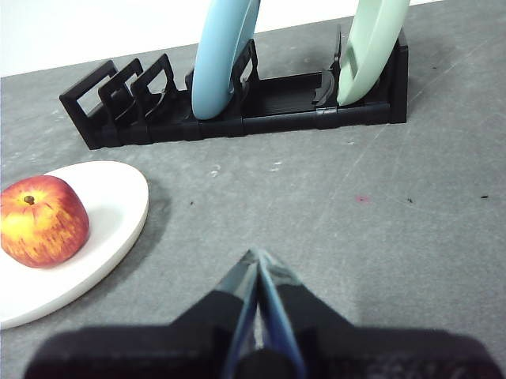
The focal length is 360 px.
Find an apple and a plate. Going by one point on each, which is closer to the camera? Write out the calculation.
Apple: at (44, 216), depth ≈ 28.0 cm
Plate: at (111, 189), depth ≈ 37.7 cm
Compare the depths: 28.0 < 37.7
Closer to the camera: apple
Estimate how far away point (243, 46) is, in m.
0.406
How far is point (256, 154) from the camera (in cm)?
38.8
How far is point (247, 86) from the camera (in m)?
0.456
